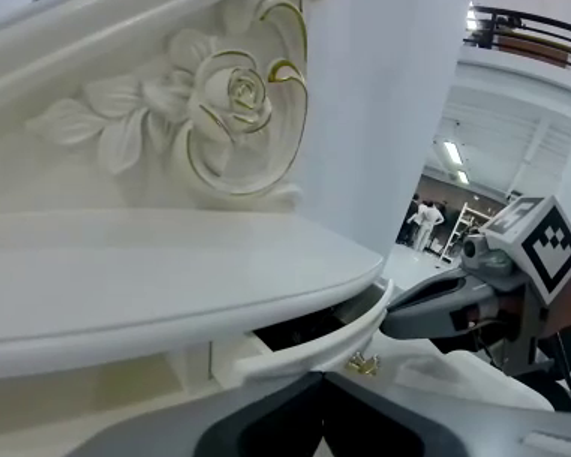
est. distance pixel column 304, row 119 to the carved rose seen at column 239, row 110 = 8.5 cm
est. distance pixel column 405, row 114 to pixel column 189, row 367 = 53.3 cm
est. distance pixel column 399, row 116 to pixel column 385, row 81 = 10.0 cm
